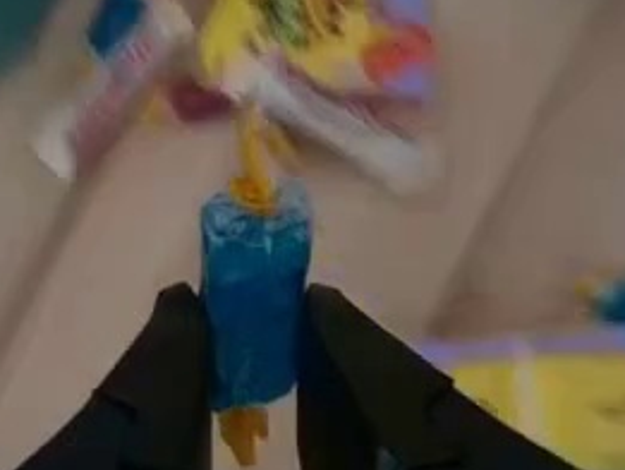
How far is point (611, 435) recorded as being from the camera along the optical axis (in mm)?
260

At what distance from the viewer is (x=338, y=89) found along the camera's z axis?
11.04 inches

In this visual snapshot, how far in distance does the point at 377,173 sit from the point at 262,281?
18.7 centimetres

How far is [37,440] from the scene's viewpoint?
296 millimetres

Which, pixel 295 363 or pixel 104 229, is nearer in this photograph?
pixel 295 363

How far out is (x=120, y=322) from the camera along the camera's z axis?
0.973ft

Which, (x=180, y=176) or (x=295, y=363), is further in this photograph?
(x=180, y=176)

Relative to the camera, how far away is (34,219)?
306 mm

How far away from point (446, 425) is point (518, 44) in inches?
9.48

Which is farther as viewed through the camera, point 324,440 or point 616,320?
point 616,320

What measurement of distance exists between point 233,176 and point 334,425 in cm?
22.3

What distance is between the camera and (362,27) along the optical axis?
0.282 meters

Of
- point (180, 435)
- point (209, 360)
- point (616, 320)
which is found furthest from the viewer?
point (616, 320)

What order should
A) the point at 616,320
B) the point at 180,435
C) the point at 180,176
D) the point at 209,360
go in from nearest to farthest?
the point at 180,435 < the point at 209,360 < the point at 616,320 < the point at 180,176

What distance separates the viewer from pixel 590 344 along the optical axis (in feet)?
0.877

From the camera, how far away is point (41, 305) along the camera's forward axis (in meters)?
0.301

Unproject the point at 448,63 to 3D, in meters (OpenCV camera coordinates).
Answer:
(0.048, -0.062, 0.292)

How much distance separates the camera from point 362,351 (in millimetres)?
87

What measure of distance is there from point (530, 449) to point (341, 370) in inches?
0.77

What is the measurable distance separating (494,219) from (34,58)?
19.4cm

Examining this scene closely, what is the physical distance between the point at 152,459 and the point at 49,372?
256 millimetres

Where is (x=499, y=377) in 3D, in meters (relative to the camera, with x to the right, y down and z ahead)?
(0.058, 0.045, 0.267)

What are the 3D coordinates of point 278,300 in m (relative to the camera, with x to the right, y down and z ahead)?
(-0.005, 0.008, 0.098)
